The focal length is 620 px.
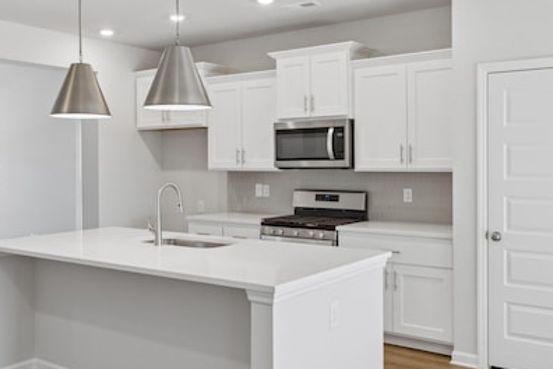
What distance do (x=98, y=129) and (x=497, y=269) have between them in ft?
12.3

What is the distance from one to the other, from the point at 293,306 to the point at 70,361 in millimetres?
1809

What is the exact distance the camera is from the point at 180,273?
9.05 feet

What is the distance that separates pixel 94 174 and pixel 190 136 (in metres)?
1.09

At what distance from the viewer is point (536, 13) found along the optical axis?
3.94 metres

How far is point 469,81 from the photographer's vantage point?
4.18 meters

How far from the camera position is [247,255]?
3241 millimetres

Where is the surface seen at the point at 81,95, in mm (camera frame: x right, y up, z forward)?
(-1120, 509, 3560)

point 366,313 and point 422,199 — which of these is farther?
point 422,199

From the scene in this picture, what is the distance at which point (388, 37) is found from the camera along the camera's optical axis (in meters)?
5.20

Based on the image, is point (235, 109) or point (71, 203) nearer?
point (235, 109)

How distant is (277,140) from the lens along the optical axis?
17.4ft

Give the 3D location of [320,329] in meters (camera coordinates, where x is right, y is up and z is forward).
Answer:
(0.20, -0.66, 2.82)

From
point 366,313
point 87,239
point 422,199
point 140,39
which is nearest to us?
point 366,313

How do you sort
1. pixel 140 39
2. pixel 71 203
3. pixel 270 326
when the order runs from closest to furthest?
pixel 270 326 < pixel 140 39 < pixel 71 203

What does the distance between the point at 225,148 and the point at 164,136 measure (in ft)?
3.83

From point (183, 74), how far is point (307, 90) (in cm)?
201

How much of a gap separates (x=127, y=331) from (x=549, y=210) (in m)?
2.63

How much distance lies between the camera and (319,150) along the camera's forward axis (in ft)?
16.6

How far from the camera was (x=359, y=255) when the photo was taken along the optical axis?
3.23m

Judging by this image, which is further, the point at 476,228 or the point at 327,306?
the point at 476,228

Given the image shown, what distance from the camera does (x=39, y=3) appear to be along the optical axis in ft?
15.3

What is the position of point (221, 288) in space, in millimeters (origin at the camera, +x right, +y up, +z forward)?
(-270, -508, 3013)
